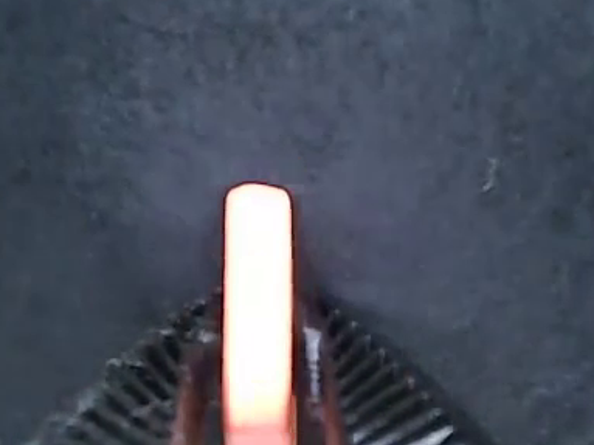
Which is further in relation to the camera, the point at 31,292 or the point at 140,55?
the point at 31,292

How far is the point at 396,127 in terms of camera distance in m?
0.11

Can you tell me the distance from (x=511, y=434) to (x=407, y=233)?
52 mm

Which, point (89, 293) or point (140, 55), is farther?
point (89, 293)

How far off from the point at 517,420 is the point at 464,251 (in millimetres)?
41

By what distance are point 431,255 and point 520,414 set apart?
41 millimetres

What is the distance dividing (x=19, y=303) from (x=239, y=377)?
1.76 inches

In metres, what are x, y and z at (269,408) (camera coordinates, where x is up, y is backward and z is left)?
(-0.031, -0.119, 0.005)

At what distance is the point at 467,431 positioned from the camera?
96 millimetres

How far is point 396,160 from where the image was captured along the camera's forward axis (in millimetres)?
112

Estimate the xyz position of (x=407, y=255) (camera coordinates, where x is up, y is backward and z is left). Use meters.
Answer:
(-0.006, -0.121, -0.019)

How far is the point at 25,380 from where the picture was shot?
13.9cm

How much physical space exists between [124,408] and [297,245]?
39mm

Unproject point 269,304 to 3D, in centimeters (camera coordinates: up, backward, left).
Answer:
(-1.4, -11.8, 0.5)

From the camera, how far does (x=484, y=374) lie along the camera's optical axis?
0.13 meters

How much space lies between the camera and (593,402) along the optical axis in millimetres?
135

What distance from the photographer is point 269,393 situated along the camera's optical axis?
0.12m

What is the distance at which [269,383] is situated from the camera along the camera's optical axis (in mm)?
118

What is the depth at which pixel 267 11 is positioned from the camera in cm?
10.1

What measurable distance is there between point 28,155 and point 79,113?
0.040 feet
